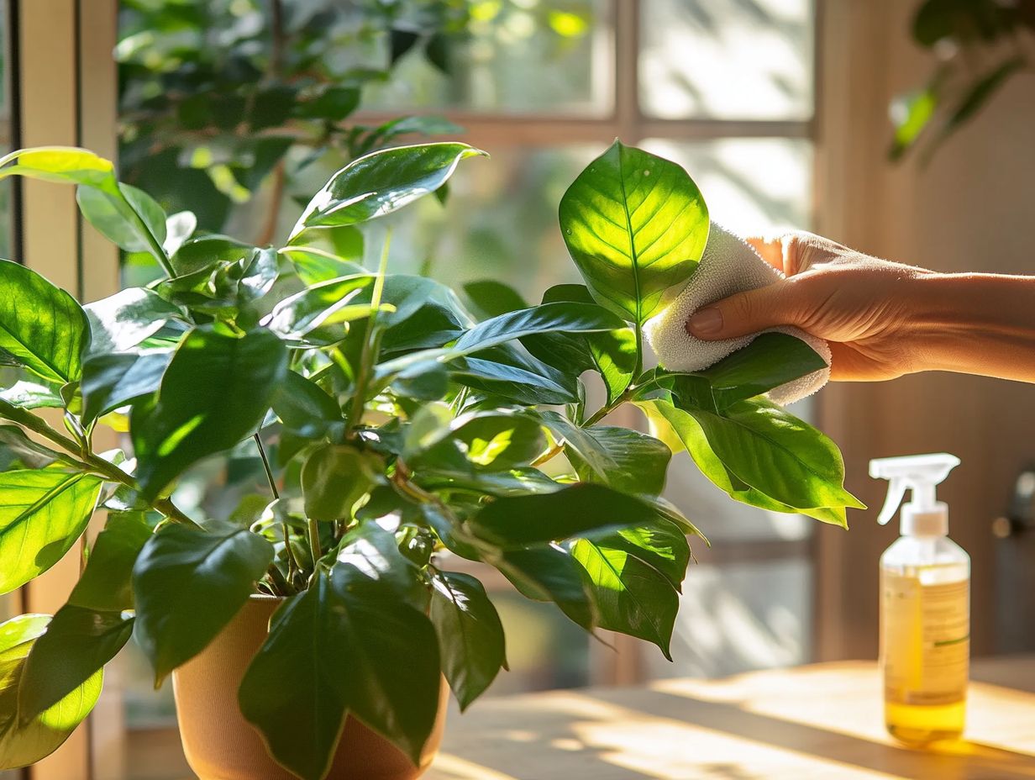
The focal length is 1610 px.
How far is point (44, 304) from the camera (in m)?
1.043
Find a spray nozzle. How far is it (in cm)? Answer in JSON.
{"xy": [912, 480], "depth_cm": 140.9}
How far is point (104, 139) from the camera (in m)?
1.511
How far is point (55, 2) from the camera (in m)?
1.415
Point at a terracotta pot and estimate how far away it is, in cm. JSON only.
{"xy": [241, 740], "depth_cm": 107.8}
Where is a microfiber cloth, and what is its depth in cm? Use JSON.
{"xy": [710, 288], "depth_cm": 111.7}
